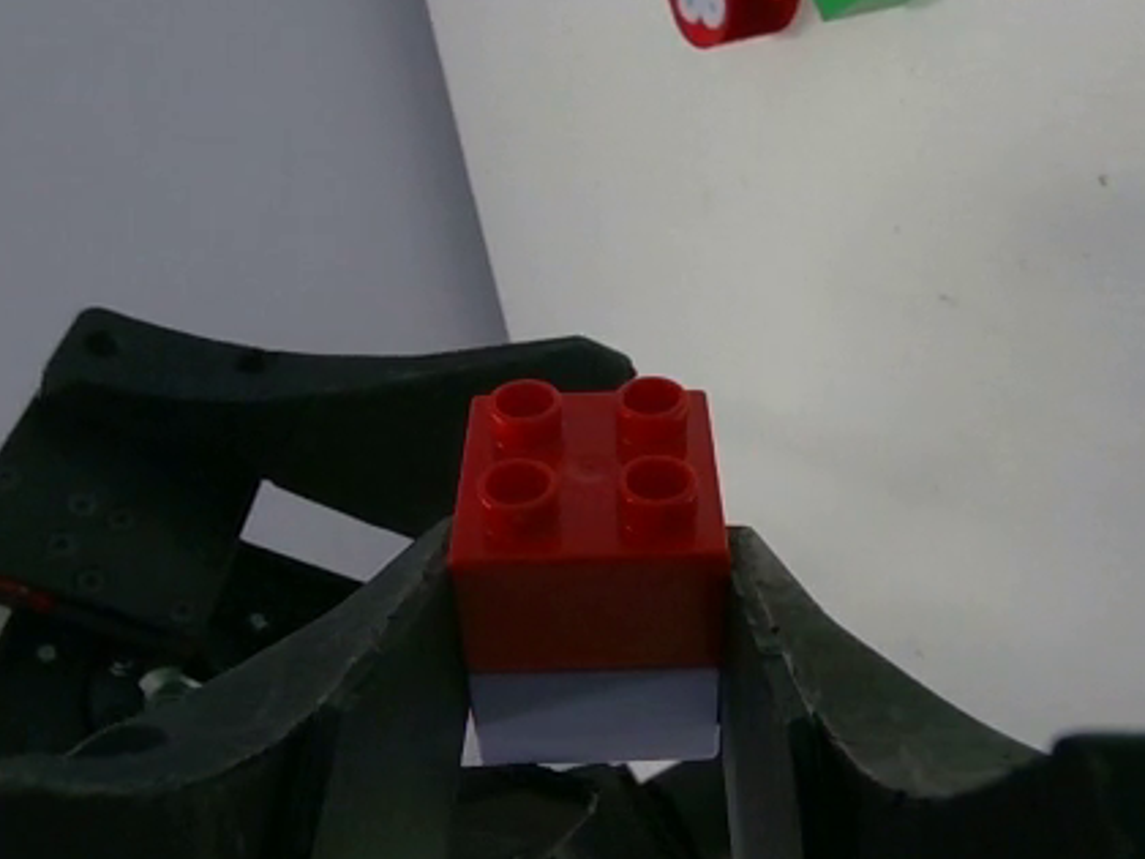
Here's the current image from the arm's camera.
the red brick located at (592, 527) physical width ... 0.032 m
